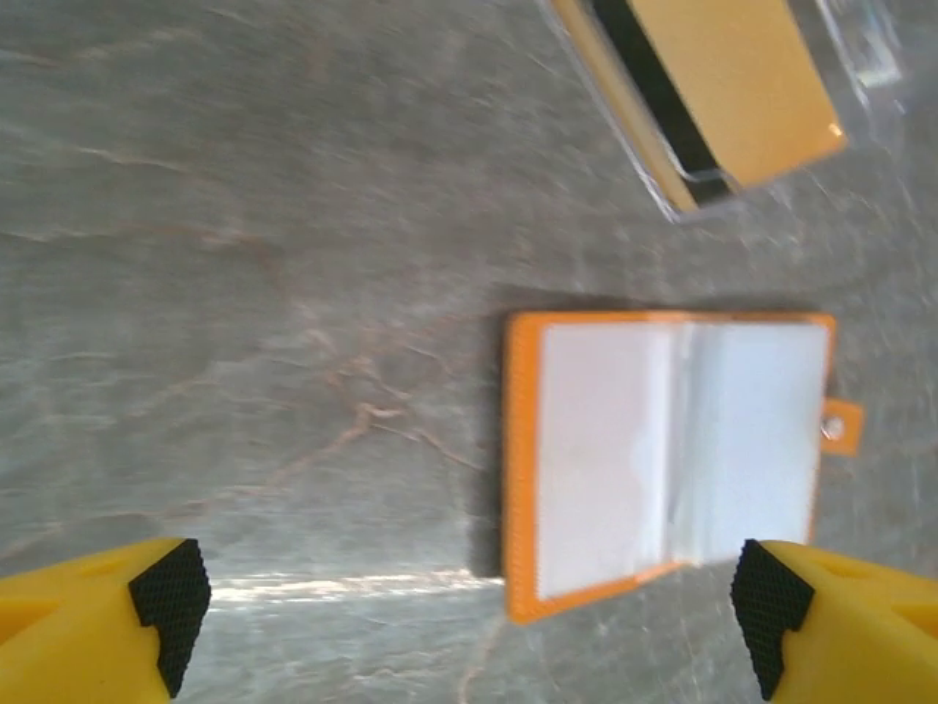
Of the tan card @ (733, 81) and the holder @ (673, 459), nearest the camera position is the tan card.
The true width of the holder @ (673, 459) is 98 mm.
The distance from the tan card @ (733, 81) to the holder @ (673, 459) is 130 mm.
